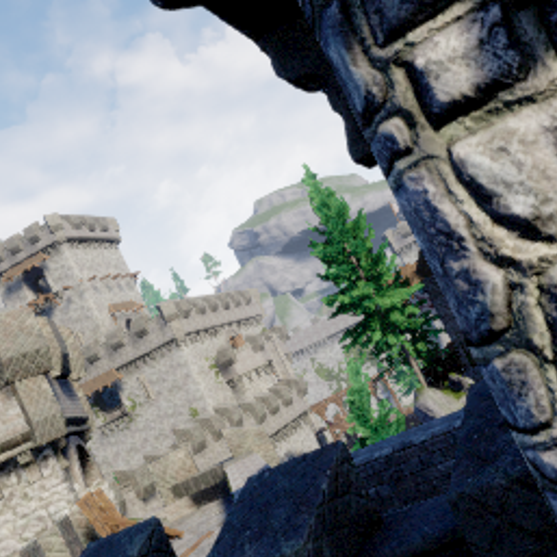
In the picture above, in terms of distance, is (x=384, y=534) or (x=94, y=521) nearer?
(x=384, y=534)

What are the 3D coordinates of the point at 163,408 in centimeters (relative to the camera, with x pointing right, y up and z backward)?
(-1061, -1285, -7190)

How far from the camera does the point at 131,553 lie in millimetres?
8127

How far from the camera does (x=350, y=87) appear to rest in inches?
116

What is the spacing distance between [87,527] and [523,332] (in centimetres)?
1768

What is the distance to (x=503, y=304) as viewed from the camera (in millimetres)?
2564

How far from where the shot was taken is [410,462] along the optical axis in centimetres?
1034

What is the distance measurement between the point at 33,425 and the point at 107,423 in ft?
184

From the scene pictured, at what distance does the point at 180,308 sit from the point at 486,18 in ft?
231

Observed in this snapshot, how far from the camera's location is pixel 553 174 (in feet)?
7.92

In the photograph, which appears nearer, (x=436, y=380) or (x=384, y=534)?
(x=384, y=534)

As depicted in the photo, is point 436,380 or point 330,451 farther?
point 436,380

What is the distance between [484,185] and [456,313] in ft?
2.08

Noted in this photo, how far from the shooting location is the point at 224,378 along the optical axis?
7406 cm

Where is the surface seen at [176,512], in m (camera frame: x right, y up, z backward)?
(-3.13, -7.74, -24.02)

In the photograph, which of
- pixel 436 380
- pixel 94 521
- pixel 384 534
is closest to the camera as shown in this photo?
pixel 384 534

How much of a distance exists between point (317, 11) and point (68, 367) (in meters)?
21.6

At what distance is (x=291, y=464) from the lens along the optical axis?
715cm

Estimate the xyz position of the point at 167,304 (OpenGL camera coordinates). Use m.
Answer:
(-10.03, -2.56, -70.59)

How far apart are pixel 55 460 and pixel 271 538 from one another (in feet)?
49.8

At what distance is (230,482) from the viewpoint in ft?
55.5

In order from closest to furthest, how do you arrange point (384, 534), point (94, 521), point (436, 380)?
point (384, 534) → point (94, 521) → point (436, 380)

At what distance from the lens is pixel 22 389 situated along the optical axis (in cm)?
1967
